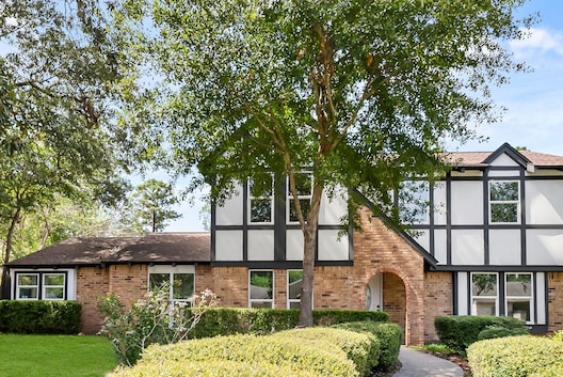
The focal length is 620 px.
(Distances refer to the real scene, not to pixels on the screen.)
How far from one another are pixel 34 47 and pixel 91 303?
10.0 metres

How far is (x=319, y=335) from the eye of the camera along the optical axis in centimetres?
941

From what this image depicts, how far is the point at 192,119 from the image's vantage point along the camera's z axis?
14.1 metres

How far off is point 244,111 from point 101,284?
10756mm

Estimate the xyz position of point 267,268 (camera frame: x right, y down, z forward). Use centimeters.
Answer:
(-46, 258, 1995)

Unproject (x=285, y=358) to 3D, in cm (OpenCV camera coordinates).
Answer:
(4, 177, 645)

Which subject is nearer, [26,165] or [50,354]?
[50,354]

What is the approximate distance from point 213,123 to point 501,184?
10.9 metres

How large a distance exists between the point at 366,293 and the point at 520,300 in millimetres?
5094

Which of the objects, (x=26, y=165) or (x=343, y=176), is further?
(x=26, y=165)

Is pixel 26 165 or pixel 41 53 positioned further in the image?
pixel 26 165

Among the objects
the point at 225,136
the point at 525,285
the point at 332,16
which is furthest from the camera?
the point at 525,285

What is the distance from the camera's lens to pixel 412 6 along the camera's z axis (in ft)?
40.5

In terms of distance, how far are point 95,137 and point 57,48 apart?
3.94m

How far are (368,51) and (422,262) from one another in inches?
330

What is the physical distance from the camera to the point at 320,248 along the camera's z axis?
775 inches

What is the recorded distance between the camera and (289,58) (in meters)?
12.9

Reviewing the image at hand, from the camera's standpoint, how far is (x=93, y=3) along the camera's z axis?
14.1 meters

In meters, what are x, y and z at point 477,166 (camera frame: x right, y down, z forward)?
(6.35, -0.73, 20.04)

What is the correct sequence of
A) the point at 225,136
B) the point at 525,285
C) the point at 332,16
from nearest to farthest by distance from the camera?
the point at 332,16
the point at 225,136
the point at 525,285

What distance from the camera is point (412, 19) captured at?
1252 centimetres

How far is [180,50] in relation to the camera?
1345cm

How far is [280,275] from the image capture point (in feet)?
65.6
